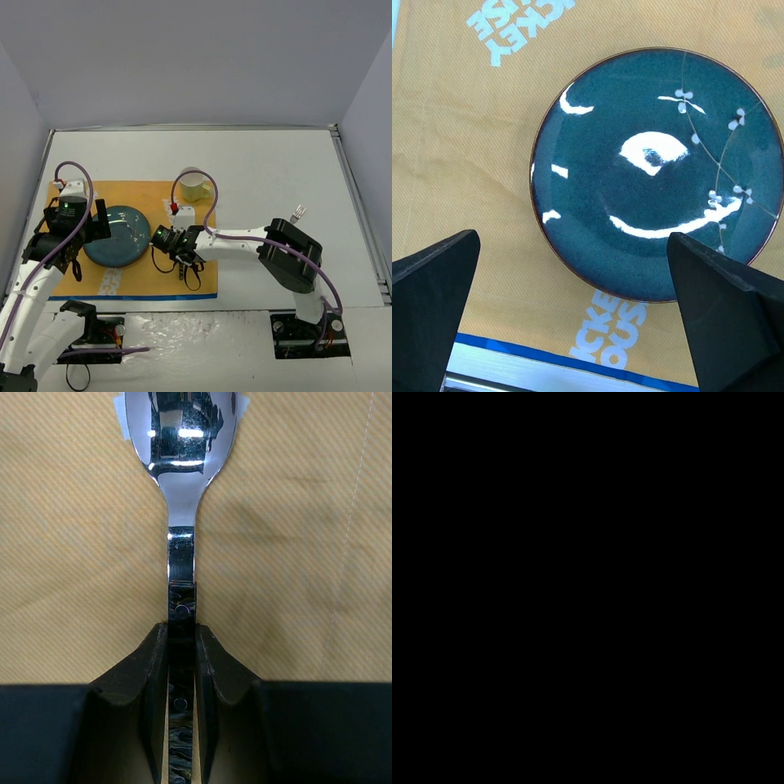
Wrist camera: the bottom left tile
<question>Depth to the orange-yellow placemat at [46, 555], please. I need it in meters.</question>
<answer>The depth is 0.141 meters.</answer>
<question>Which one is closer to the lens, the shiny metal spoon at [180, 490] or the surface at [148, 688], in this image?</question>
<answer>The surface at [148, 688] is nearer the lens.</answer>
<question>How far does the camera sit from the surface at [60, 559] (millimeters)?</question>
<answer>Estimated at 142 millimeters.</answer>
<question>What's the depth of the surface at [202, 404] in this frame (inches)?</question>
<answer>4.6 inches or so.</answer>
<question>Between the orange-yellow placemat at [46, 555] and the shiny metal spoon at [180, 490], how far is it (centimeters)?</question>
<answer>My estimate is 6.7 centimeters.</answer>
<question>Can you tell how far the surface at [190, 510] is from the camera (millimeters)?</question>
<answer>Approximately 130 millimeters.</answer>
